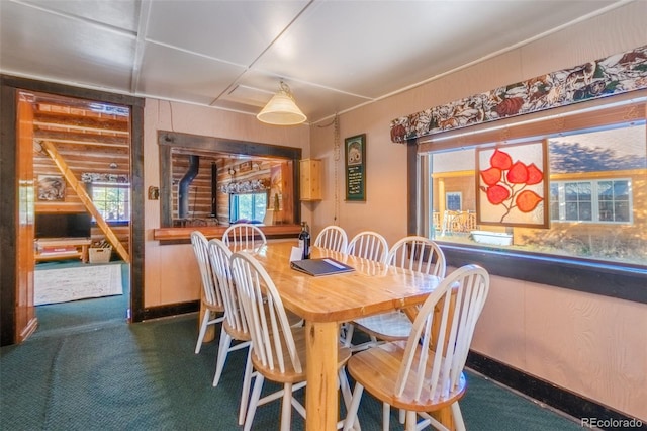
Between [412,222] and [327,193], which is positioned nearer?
[412,222]

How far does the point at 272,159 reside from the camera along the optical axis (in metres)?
3.96

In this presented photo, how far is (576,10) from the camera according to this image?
5.36 ft

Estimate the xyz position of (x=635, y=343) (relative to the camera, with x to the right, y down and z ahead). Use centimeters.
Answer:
(158, 65, 155)

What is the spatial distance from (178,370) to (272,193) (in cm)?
308

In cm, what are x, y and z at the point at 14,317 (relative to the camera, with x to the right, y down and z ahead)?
(-255, 84, 252)

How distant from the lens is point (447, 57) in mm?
2164

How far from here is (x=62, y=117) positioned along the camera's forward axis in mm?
4117

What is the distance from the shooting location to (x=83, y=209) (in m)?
6.44

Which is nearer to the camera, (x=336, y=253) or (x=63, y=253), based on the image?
(x=336, y=253)

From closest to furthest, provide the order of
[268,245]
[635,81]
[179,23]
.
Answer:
[635,81] < [179,23] < [268,245]

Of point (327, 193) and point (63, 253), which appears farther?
point (63, 253)

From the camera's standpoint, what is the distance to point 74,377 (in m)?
2.04

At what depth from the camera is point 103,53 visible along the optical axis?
2.16 metres

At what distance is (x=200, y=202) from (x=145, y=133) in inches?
177

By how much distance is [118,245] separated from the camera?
582 centimetres

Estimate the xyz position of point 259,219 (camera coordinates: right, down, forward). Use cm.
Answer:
(-118, 7, 562)

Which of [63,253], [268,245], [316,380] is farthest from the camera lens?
[63,253]

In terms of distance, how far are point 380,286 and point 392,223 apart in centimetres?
145

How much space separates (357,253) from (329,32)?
2062 mm

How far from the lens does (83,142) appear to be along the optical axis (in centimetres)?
501

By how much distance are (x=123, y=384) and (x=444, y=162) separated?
284cm

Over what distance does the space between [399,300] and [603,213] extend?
136 cm
